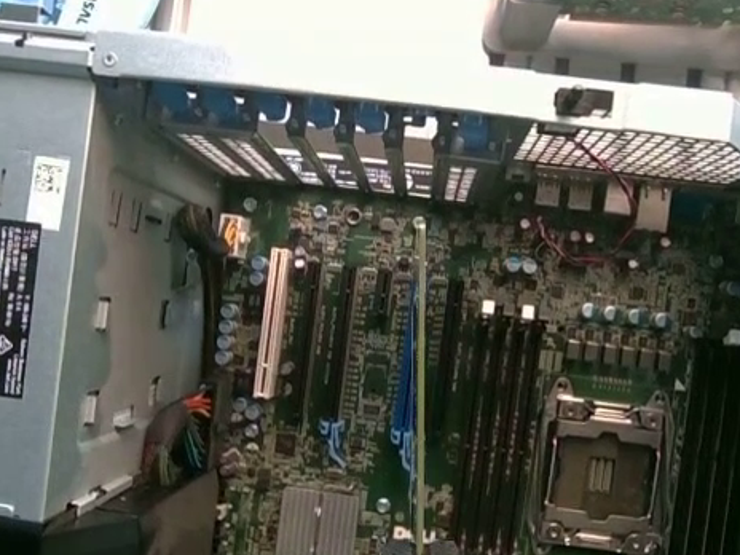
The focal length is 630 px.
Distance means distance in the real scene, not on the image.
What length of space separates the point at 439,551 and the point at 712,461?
286 mm

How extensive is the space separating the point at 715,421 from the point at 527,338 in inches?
4.59

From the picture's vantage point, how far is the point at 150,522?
0.261 meters

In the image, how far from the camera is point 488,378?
35.5cm

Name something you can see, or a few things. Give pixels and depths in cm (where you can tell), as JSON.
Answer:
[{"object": "ram", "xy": [421, 373]}, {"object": "CPU socket", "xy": [598, 469], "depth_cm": 34.6}]

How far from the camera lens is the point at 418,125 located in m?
0.260

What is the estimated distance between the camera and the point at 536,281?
0.358 metres

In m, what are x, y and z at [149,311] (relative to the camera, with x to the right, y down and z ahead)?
(-0.104, 0.016, 0.299)

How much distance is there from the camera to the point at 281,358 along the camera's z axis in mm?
367

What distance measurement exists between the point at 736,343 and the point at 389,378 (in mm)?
191

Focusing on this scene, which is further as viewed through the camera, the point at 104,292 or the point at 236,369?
the point at 236,369

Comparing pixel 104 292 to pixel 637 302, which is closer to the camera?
pixel 104 292

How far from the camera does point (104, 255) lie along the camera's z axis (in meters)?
0.253

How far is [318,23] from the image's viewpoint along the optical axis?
39.9 cm

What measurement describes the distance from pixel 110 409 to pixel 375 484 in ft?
0.520

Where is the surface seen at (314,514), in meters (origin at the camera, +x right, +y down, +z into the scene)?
(-0.031, 0.136, 0.353)

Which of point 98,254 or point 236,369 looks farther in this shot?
point 236,369

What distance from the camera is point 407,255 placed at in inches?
14.43
